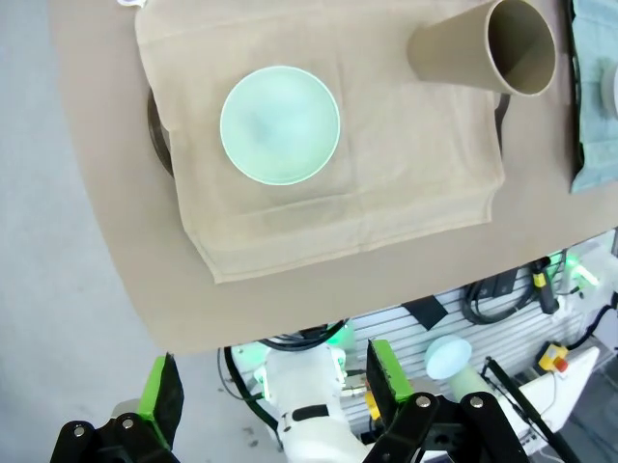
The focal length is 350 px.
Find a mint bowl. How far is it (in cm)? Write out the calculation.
Location: (280, 124)
Endpoints: (219, 125), (339, 125)
Size in pixels = 339 - 219 = 120 px
Real size ~ 11.6 cm
Distance from the camera = focal length * real size / size in pixels = 350 * 11.6 / 120 = 33.8 cm
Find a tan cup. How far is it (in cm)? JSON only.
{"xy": [488, 47], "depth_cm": 20.7}
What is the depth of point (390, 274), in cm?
47.1
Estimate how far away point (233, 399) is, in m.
1.707
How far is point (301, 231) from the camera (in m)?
0.400
